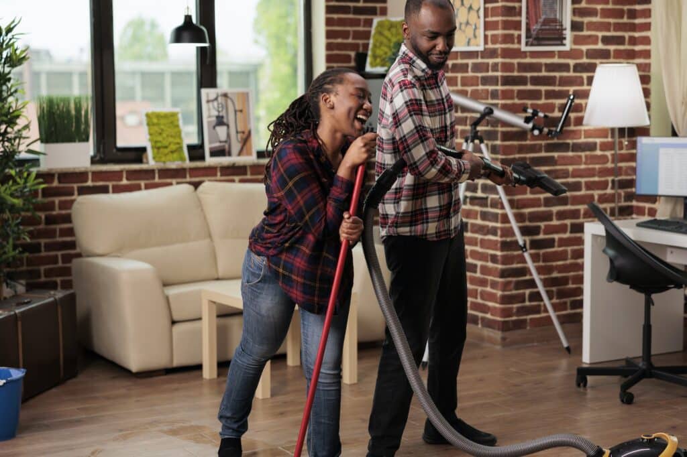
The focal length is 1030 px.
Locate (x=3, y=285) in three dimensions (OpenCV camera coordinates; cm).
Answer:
(-175, 29, 532)

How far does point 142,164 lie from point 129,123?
0.29 m

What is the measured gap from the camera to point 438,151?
328cm

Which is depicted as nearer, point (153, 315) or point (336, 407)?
point (336, 407)

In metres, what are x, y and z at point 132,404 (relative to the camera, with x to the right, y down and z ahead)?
(-0.94, 0.78, 4.57)

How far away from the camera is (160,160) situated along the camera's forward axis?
602cm

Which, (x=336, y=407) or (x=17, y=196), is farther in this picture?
(x=17, y=196)

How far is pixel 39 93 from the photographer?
588cm

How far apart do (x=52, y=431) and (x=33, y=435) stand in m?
0.08

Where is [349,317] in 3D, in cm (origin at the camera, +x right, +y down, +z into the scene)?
(3, 42, 480)

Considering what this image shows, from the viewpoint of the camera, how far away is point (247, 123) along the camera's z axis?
6402 millimetres

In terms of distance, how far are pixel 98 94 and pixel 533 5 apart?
253cm

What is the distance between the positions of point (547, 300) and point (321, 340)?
2.59m

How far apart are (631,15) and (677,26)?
0.33 m

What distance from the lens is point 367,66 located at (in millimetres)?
6453

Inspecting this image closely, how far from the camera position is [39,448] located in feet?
13.0

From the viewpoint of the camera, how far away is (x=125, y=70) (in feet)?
20.0

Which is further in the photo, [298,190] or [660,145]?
[660,145]

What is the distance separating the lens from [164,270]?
5.46m

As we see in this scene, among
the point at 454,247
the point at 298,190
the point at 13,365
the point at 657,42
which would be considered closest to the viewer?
the point at 298,190

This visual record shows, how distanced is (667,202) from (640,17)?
3.52 ft

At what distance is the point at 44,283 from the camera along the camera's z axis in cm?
575

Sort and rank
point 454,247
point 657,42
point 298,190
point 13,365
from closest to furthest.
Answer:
point 298,190
point 454,247
point 13,365
point 657,42
